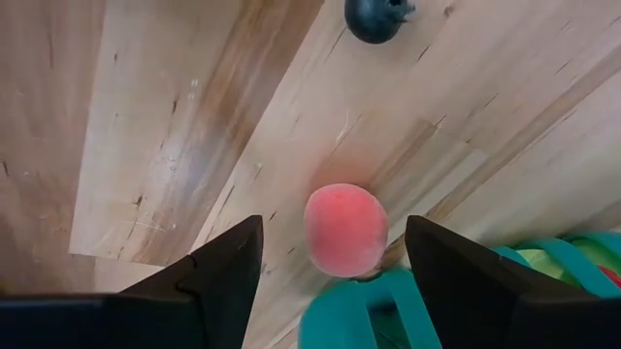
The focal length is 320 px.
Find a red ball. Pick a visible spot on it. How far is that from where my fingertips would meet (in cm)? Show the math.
Where the fingertips would meet: pixel (341, 231), depth ≈ 11.0 cm
Red ball: pixel (345, 221), depth ≈ 10.3 cm
Ahead = object depth - fingertip depth = 10.3 - 11.0 = -0.7 cm
Right of the fingertips ≈ 0.1 cm
Down from the fingertips ≈ -0.4 cm
Straight-line distance = √(ahead² + right² + down²) = √((-0.7)² + 0.1² + (-0.4)²) = 0.8 cm
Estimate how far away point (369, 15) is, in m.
0.070
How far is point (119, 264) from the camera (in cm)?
13.7
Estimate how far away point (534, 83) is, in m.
0.101
